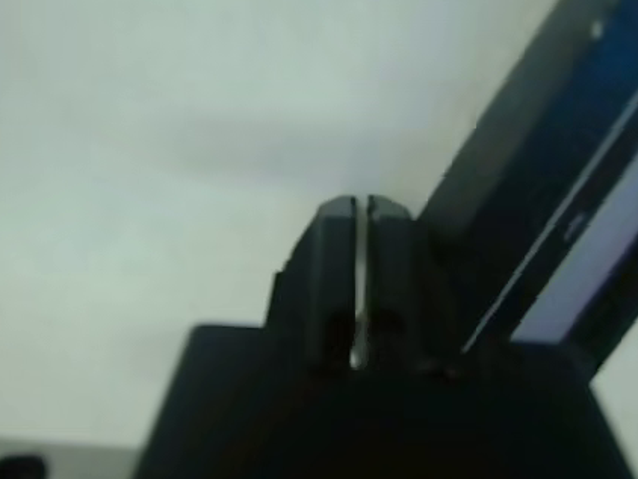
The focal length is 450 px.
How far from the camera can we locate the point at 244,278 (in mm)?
116

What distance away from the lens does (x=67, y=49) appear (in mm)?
98

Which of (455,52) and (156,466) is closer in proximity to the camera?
(156,466)

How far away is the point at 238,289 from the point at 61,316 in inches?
1.68

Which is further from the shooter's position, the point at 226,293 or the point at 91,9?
the point at 226,293

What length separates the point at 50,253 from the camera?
0.360ft

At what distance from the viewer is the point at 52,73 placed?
0.326 feet

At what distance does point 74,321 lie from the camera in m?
0.115

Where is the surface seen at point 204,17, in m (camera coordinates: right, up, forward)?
(-0.024, 0.048, 0.099)

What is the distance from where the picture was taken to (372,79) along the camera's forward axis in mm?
106

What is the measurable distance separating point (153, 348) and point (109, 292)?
0.018 m

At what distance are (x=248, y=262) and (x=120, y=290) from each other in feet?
0.105

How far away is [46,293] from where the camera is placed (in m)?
0.112

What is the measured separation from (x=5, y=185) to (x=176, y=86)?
1.73 inches

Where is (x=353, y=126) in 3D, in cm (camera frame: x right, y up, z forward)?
(0.8, 2.7, 10.8)

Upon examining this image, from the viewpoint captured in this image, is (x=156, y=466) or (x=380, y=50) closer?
(x=156, y=466)

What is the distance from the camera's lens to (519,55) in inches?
4.25
